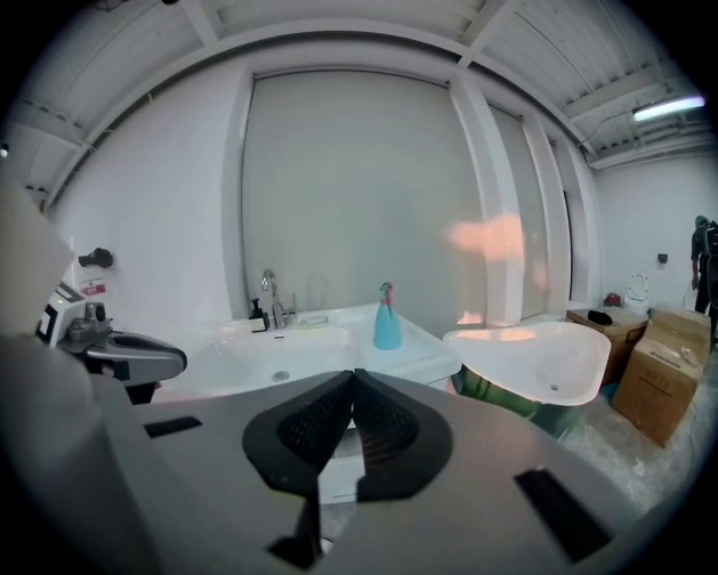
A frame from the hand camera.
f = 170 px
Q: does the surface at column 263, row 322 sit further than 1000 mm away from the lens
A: no
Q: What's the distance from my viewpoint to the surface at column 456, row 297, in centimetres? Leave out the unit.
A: 102.6
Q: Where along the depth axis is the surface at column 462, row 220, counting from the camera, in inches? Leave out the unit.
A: 39.1
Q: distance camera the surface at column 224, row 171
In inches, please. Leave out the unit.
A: 25.0
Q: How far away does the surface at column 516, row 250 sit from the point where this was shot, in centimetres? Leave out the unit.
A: 89.9
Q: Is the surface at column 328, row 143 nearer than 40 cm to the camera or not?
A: no
